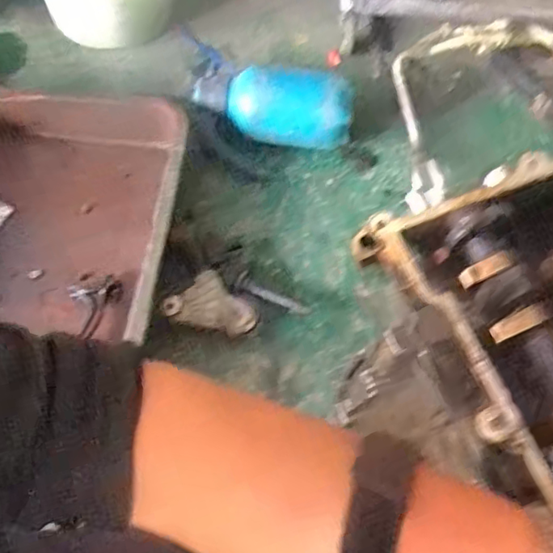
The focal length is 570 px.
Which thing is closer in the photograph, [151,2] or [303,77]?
[303,77]

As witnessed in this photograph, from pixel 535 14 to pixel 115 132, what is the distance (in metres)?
0.876

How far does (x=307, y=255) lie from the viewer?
944 millimetres

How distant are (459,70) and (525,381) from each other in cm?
97.7

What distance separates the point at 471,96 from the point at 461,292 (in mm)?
957

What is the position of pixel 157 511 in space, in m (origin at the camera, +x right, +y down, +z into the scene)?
(-0.051, 0.101, 0.247)

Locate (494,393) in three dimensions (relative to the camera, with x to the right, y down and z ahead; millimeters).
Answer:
(117, 62, 306)

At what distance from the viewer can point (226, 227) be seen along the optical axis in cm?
97.6

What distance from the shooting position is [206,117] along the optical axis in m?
1.017

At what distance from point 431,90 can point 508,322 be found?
950mm

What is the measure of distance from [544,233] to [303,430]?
0.198 metres

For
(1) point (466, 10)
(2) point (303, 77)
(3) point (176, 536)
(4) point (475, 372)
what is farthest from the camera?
(1) point (466, 10)

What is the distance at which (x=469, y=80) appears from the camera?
3.743ft

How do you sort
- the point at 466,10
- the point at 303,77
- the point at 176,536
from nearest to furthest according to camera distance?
the point at 176,536 → the point at 303,77 → the point at 466,10

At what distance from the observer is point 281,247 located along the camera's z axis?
0.954 meters

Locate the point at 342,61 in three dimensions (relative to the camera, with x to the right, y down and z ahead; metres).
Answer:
(0.137, -0.448, 1.194)

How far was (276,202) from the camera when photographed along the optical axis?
1015 millimetres

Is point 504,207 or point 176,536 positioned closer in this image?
point 176,536

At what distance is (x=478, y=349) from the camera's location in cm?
31.6

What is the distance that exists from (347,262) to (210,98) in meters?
0.374

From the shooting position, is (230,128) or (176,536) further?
(230,128)

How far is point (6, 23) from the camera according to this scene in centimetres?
117.8

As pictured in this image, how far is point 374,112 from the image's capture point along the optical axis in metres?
1.185
